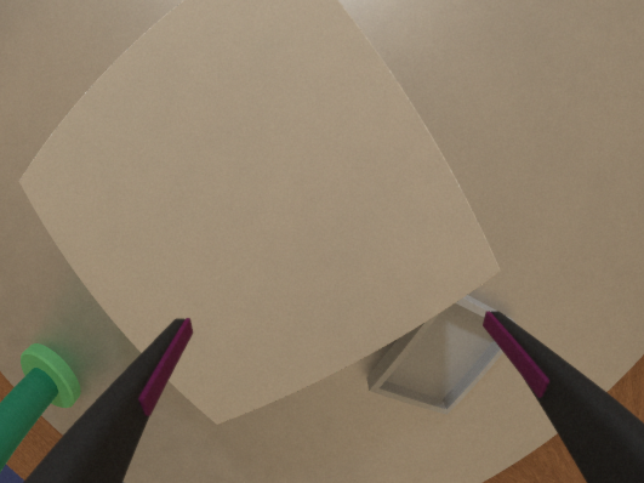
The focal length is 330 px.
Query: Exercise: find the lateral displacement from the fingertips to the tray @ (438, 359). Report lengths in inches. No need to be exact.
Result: 4 inches to the right
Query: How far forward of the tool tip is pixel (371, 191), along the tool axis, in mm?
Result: 43 millimeters
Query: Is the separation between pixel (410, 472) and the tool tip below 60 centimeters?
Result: Yes
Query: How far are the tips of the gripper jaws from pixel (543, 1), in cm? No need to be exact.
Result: 30 centimeters
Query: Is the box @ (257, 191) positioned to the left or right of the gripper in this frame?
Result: Left
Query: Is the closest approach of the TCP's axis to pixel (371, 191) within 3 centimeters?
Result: No
